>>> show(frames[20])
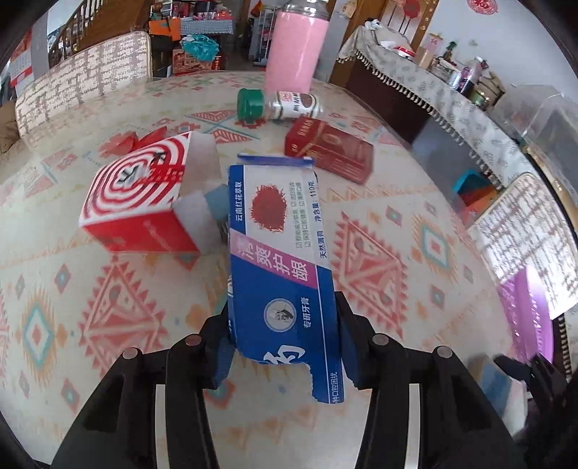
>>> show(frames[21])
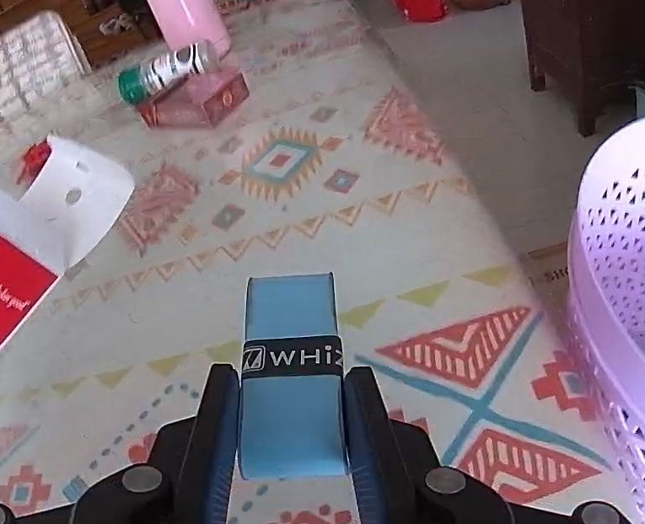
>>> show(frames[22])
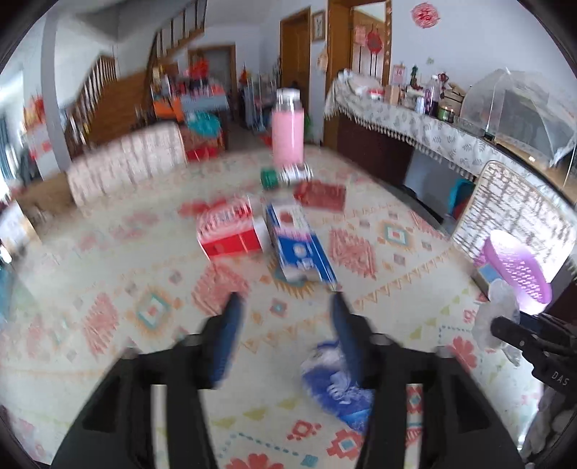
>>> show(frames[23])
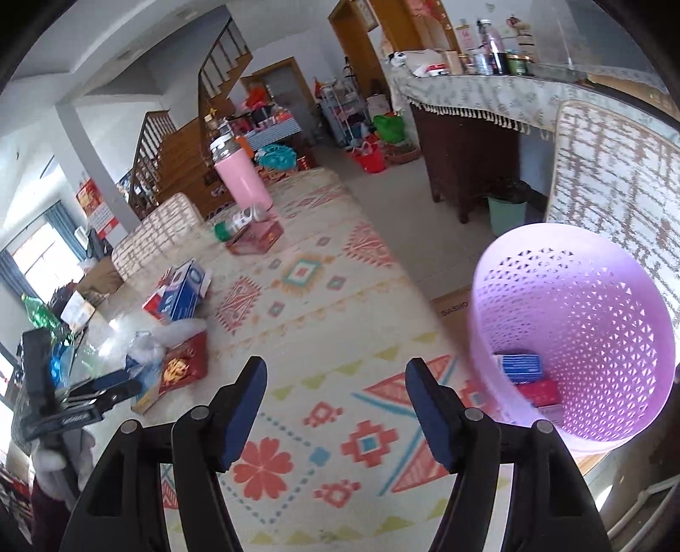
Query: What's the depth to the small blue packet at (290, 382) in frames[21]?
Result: Maybe 122 mm.
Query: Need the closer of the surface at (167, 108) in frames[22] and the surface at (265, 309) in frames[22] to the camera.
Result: Closer: the surface at (265, 309) in frames[22]
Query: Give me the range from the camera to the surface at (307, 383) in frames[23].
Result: Estimated at 202 mm.
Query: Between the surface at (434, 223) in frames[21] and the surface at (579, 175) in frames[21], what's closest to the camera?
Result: The surface at (434, 223) in frames[21] is closest.
